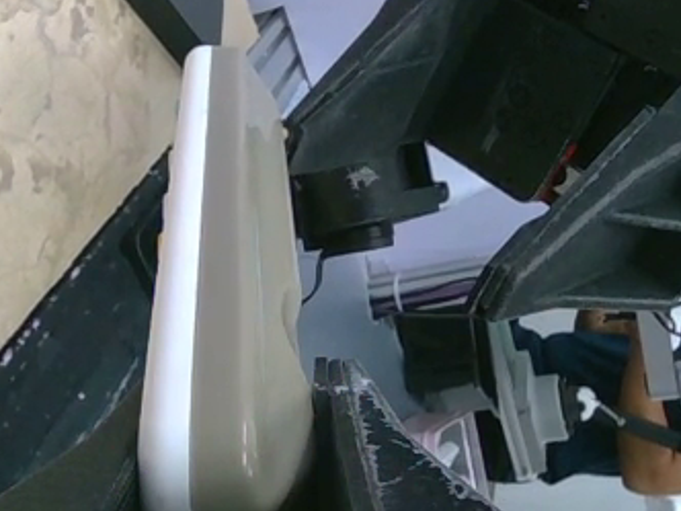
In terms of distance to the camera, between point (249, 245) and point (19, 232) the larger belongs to point (19, 232).
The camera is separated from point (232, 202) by 14.3 cm.
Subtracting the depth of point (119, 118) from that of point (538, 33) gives -26.0 cm.
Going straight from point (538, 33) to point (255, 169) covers 12.0 cm.
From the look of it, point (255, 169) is 16.1 cm from the camera.
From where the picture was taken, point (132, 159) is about 51.3 cm away.
